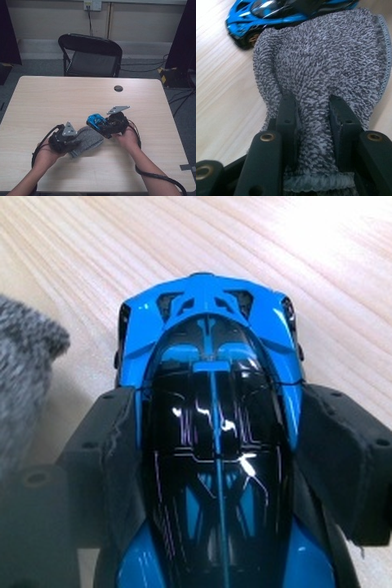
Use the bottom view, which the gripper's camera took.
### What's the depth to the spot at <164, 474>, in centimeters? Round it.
8

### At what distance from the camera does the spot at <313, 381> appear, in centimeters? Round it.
15

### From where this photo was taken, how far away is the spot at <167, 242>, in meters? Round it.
0.19

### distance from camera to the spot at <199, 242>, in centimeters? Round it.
19

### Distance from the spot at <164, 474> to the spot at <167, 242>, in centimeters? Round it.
15

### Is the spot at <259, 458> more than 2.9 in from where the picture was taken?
yep

